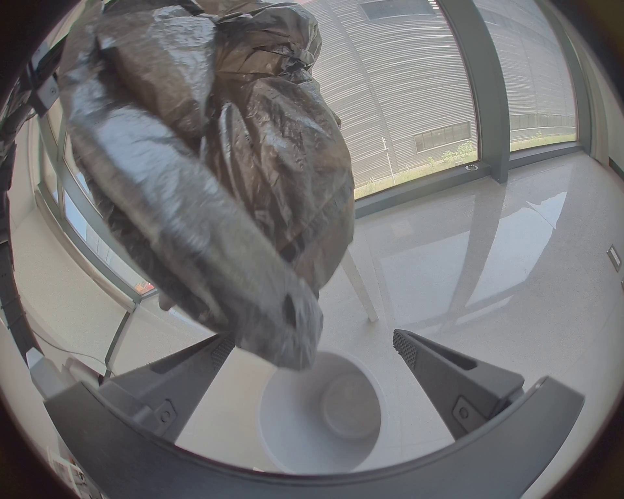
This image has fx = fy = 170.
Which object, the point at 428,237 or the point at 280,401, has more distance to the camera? I think the point at 428,237.
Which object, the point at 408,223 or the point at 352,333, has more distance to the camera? I think the point at 408,223.
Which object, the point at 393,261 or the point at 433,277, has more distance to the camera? I think the point at 393,261.
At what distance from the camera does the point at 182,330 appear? 89.0 centimeters or so.
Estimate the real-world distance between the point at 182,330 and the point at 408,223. roughly 146.1 centimeters
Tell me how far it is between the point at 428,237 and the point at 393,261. Just about 17.7 centimeters.
